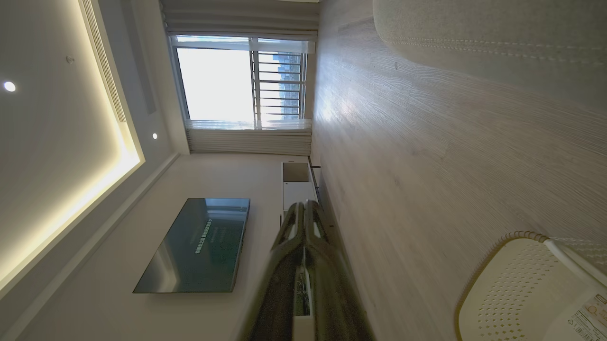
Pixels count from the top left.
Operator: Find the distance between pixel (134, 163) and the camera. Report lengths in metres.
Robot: 3.069 m.
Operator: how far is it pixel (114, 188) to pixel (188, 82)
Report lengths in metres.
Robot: 1.812 m.
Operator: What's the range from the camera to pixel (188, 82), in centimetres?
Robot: 353.6 cm.
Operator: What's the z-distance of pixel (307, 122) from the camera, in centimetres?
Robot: 380.2 cm.
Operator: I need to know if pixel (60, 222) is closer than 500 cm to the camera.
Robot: Yes.
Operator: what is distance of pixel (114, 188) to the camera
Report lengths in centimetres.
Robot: 271.3 cm.
